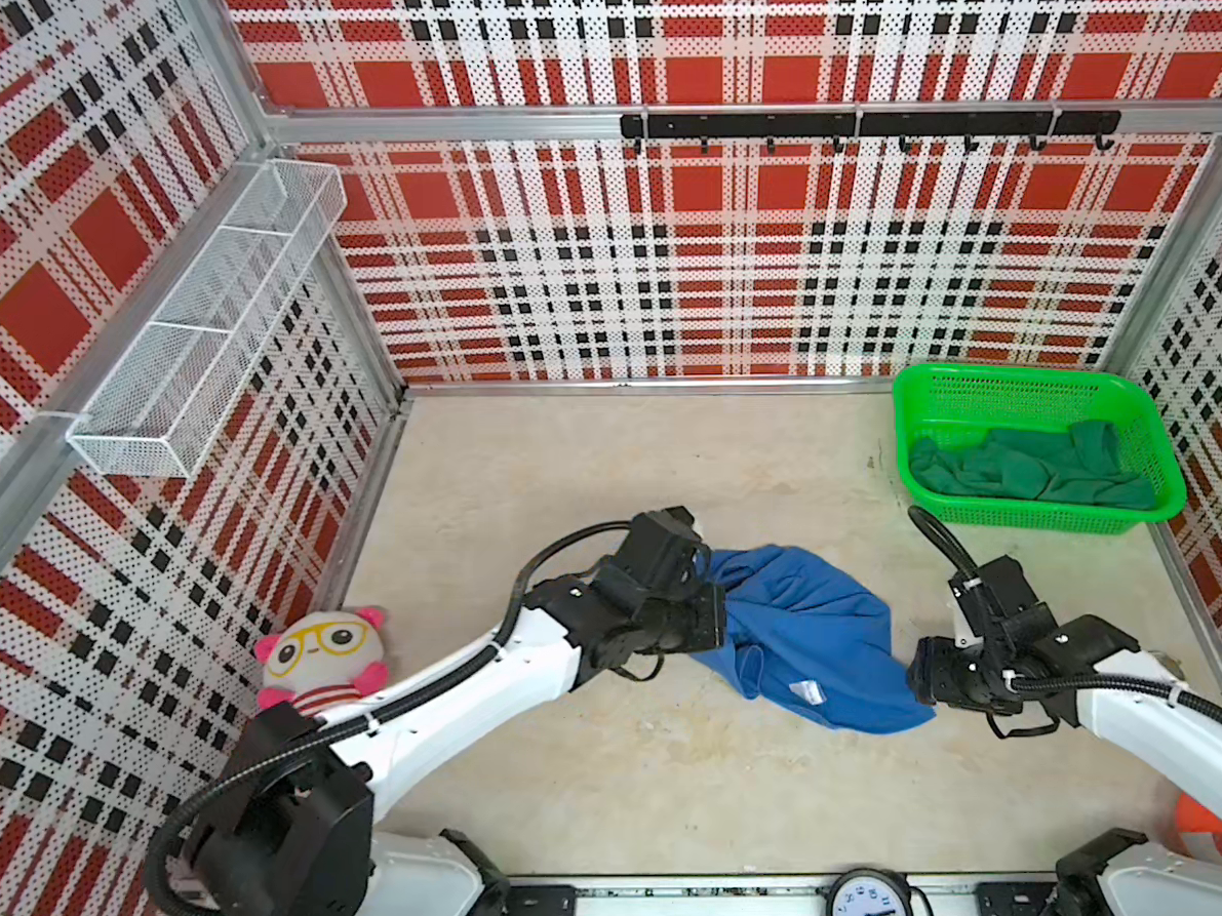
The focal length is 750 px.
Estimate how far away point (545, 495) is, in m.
1.101
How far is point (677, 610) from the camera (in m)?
0.712
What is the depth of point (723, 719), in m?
0.891
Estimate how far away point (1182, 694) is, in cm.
52.3
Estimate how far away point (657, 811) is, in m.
0.819
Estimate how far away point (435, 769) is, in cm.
49.0
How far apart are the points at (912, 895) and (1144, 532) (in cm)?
59.7
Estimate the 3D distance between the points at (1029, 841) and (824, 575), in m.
0.375
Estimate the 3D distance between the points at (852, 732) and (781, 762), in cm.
8.8
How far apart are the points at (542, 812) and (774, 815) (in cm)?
25.4
